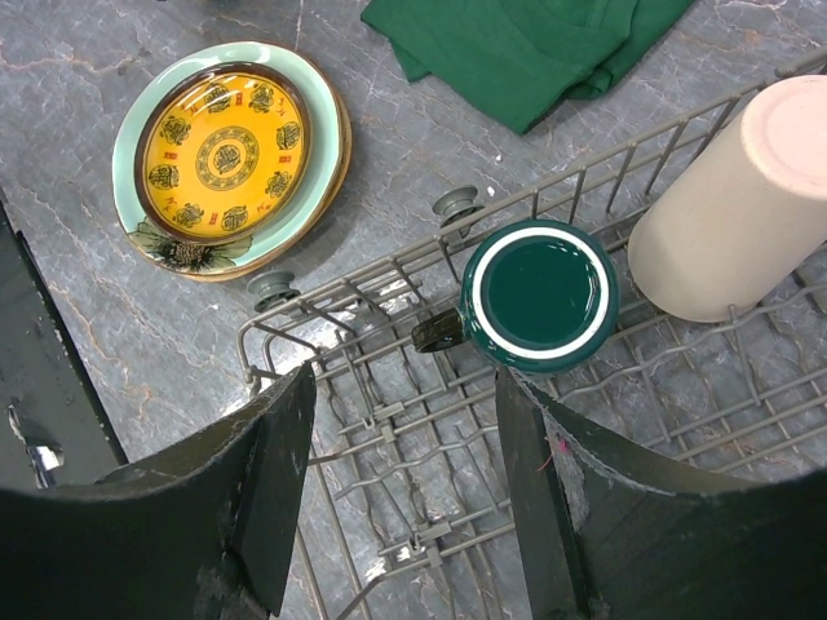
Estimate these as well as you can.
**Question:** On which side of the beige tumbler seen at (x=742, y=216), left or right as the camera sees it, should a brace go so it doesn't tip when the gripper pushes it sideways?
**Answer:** right

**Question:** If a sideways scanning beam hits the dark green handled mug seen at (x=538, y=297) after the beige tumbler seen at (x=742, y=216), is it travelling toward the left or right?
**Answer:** left

